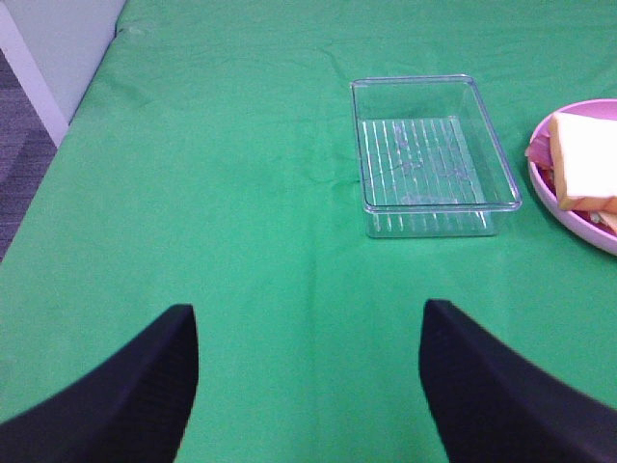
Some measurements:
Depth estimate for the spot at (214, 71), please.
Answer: 625 mm.
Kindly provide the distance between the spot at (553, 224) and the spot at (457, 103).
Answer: 174 mm.
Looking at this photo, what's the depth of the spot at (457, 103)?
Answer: 542 mm.
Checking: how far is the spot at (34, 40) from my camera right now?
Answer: 502 mm.
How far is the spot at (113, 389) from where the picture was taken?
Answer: 79 mm.
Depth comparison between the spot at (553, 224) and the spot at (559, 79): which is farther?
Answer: The spot at (559, 79).
